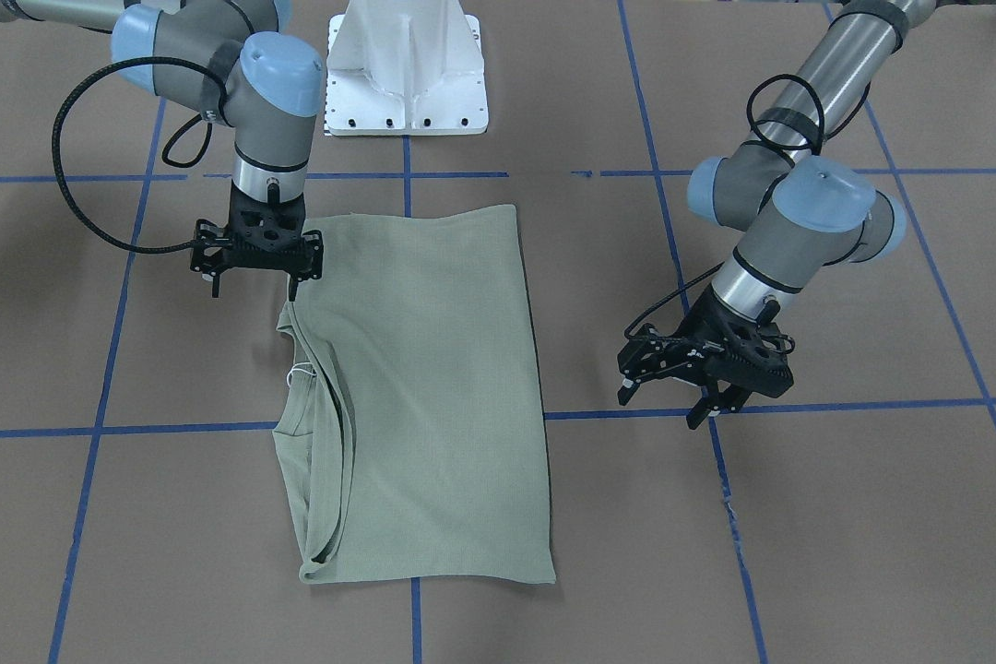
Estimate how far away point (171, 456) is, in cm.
80.3
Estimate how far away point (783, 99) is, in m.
0.745
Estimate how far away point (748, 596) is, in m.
0.757
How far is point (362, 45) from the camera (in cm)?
101.0
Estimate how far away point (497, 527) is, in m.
0.760
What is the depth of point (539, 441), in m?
0.817
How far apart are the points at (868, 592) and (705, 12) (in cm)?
100.4
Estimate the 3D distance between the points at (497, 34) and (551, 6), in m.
0.135
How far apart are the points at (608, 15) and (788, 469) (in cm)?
85.6
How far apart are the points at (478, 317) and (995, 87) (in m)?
1.060
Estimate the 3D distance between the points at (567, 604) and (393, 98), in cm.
79.8
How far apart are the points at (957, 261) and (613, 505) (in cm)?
68.3
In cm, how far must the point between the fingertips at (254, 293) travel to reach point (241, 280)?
11.0
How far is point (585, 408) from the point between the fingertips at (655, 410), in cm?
11.2
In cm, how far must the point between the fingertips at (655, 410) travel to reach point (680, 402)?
11.8
